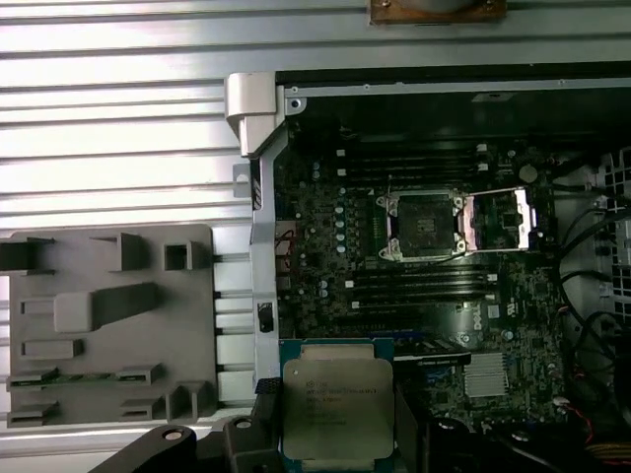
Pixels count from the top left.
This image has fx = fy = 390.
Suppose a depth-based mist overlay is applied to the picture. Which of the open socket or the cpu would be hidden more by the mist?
the open socket
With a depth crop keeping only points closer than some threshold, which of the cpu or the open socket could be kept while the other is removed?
the cpu
